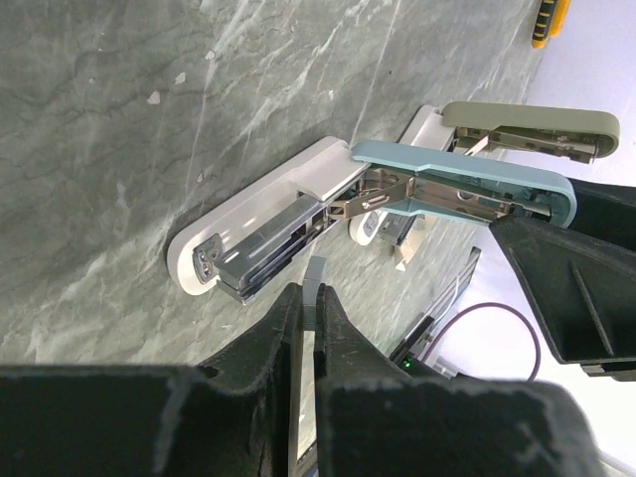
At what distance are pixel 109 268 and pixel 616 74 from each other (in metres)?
0.616

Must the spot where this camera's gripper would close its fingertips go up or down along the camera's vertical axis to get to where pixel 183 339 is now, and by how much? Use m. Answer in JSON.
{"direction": "down", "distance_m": 0.027}

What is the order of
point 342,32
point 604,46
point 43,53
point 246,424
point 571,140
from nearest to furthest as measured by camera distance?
1. point 246,424
2. point 43,53
3. point 342,32
4. point 571,140
5. point 604,46

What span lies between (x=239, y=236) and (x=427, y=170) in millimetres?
87

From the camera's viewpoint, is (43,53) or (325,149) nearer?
(43,53)

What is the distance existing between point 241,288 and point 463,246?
51.5 cm

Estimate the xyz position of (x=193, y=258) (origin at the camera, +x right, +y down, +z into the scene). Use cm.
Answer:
(-4.6, 0.8, 16.1)

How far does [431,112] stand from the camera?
0.284m

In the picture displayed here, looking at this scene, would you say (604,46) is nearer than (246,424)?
No

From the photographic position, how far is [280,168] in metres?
0.190

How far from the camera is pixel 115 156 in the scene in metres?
0.130

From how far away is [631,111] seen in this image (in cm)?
52.4

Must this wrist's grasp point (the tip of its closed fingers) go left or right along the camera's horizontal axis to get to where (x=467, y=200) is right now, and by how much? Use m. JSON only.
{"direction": "right", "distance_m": 0.069}

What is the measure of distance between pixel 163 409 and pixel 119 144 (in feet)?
0.378

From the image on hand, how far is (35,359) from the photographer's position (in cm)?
13.7

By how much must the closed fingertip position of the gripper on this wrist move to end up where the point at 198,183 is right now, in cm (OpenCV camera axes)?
(-4.2, -3.9, 1.1)

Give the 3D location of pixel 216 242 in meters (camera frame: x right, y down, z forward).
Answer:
(-0.039, 0.002, 0.166)

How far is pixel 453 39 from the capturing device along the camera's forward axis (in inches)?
11.17

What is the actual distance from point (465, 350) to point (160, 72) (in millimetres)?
841

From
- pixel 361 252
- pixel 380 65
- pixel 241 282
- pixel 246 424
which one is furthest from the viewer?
pixel 361 252

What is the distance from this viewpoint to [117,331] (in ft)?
0.525

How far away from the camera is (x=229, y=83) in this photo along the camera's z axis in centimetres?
15.2

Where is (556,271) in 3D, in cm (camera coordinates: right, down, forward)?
(10.4, 1.4, 18.2)

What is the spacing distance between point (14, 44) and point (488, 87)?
380 millimetres

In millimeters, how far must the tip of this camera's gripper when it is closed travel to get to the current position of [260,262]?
24

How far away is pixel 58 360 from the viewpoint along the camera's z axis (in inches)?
5.68
